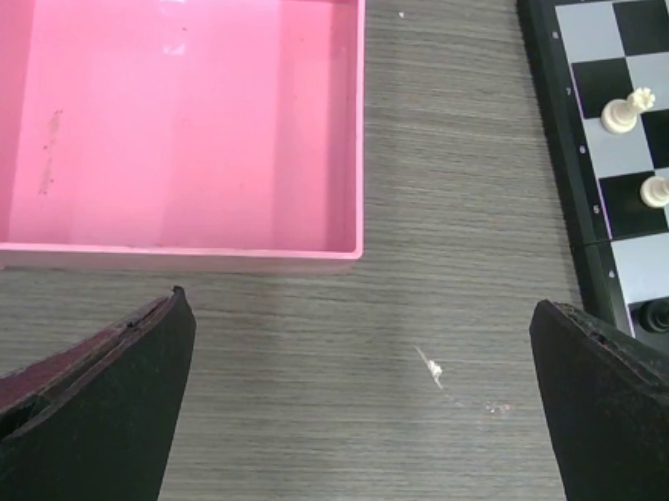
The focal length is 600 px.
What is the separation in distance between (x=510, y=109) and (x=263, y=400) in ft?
0.638

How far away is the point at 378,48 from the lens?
315 millimetres

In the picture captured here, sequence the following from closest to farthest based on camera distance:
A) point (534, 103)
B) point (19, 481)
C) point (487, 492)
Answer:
point (19, 481) < point (487, 492) < point (534, 103)

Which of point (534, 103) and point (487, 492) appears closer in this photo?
point (487, 492)

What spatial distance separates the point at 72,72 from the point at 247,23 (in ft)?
0.293

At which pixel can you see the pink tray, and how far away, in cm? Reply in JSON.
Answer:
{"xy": [132, 72], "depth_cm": 30.5}

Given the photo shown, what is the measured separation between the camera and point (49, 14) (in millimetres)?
308

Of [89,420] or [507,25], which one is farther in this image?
[507,25]

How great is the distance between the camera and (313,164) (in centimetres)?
30.2

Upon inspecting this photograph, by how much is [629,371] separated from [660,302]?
219mm

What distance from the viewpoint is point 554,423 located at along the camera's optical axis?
130 mm

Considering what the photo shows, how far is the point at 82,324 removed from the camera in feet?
0.942

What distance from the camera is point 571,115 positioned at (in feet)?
0.975

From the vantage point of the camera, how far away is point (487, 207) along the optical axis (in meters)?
0.304

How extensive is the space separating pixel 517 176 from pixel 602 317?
3.26 inches

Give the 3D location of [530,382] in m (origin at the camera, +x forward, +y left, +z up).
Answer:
(0.292, -0.097, -0.065)

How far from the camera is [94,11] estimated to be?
0.309 m

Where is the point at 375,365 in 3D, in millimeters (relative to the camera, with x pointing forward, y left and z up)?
(290, -20, -55)
